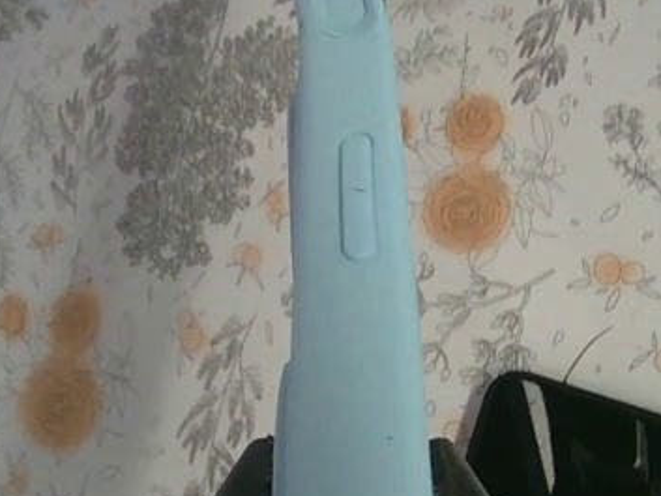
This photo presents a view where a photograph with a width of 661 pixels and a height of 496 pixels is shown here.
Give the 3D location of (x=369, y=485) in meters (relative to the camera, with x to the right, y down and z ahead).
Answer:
(0.003, 0.020, 0.070)

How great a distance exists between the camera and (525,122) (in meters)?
0.362

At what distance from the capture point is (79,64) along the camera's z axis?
0.447m

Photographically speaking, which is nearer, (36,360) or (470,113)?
(470,113)

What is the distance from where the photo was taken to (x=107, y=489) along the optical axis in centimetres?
38.9

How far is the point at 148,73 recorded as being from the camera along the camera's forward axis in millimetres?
431

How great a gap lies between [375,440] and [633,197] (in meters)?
0.300

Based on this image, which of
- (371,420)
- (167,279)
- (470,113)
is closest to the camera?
(371,420)

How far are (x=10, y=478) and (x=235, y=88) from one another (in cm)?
22.3

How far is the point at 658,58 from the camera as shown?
349 mm

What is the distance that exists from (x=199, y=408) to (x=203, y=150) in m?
0.127

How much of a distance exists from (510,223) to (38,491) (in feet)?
0.848

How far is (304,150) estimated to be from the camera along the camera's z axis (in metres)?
0.090

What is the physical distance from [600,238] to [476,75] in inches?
3.71

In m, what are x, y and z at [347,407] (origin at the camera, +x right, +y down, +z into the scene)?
(0.002, 0.014, 0.073)

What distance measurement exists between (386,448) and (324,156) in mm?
33

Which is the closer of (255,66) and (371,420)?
(371,420)

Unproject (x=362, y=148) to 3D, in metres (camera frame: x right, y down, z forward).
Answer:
(0.004, -0.011, 0.089)

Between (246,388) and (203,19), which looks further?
(203,19)

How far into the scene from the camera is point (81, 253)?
1.380ft

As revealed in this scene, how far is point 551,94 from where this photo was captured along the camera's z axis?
36.1cm

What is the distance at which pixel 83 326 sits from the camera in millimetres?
412

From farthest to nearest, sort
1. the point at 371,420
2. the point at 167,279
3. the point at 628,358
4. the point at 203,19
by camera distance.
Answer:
the point at 203,19 → the point at 167,279 → the point at 628,358 → the point at 371,420
